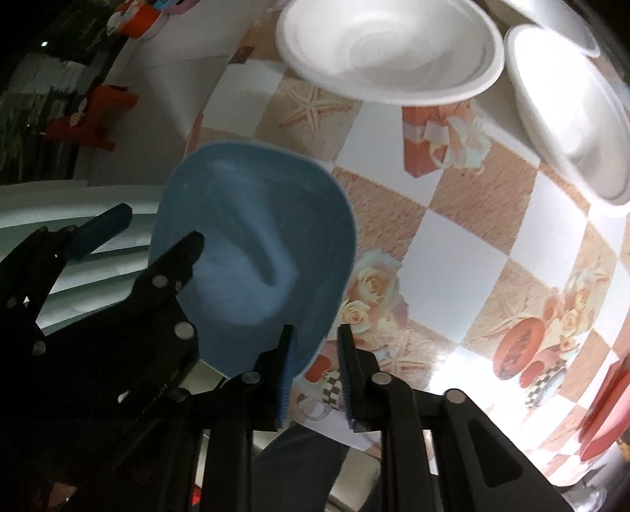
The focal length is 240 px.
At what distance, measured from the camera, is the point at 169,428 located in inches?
1.78

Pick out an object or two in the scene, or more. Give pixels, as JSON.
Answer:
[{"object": "blue plate", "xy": [252, 252]}]

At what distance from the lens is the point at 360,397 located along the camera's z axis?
68 mm
